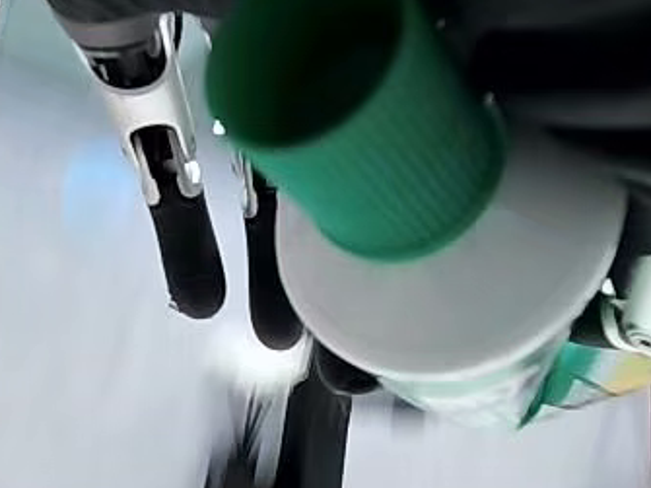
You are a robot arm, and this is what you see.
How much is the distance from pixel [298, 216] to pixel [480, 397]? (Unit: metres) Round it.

approximately 0.04 m

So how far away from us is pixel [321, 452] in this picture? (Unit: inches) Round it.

approximately 19 in

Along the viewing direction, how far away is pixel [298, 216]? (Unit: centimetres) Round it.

approximately 7 cm

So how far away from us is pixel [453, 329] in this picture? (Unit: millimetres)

approximately 64 mm

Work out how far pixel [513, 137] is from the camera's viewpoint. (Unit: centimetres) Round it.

approximately 7 cm

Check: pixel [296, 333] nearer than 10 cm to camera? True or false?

false

